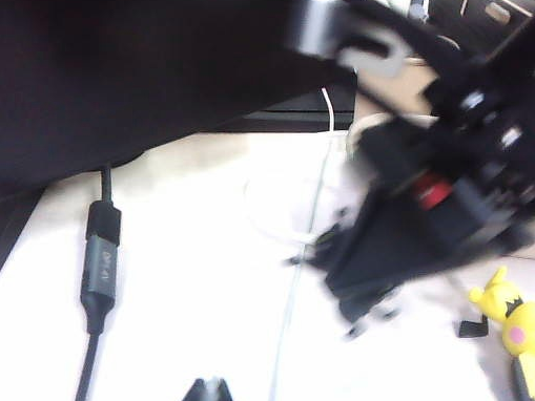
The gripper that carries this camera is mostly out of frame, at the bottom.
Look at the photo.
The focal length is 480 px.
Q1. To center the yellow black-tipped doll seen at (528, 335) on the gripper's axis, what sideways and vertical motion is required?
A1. Right 5.5 inches / down 3.6 inches

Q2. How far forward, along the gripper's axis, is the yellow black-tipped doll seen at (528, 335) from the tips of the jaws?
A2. 4.3 inches

